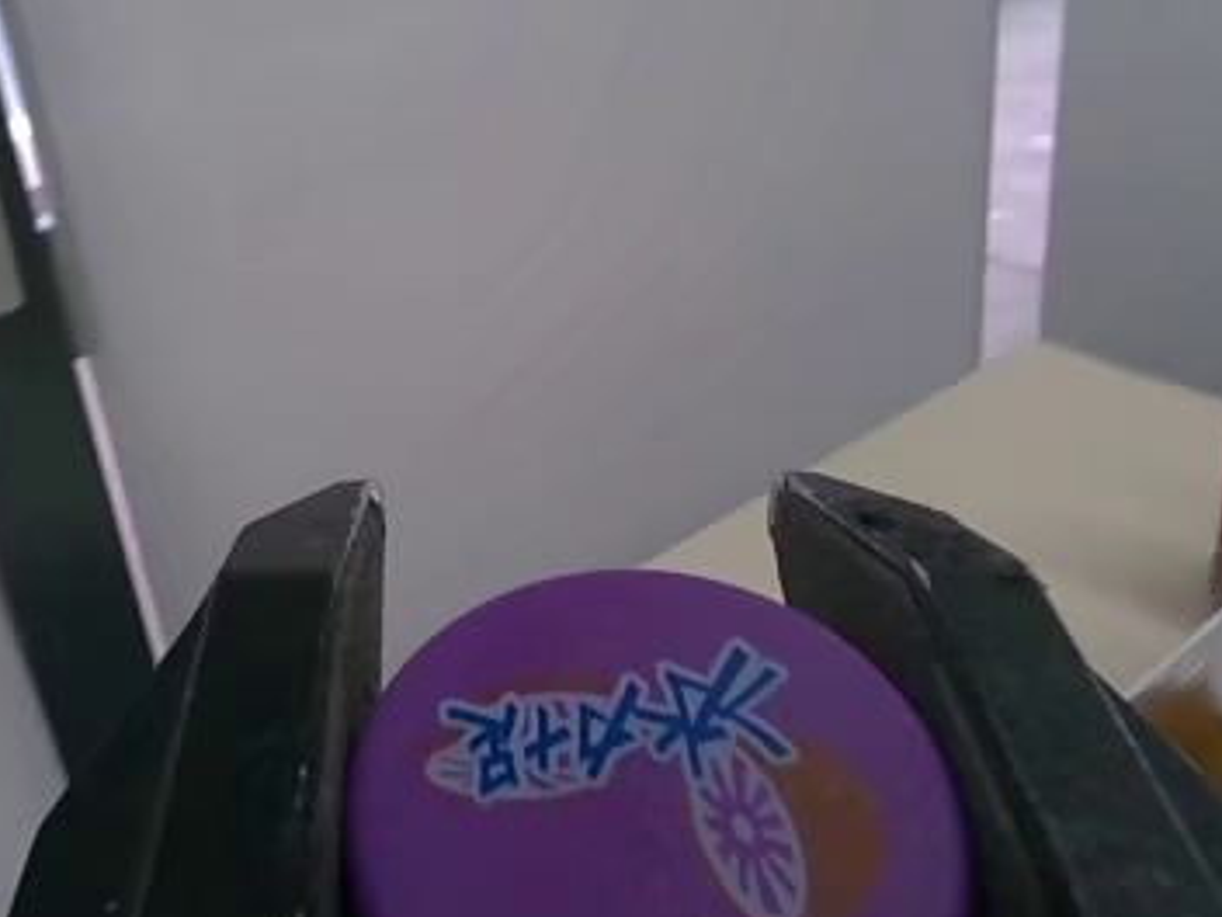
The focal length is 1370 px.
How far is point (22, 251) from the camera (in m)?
0.618
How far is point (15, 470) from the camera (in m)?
0.648
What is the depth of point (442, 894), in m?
0.064
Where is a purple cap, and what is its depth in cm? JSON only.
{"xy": [661, 838], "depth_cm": 6.5}
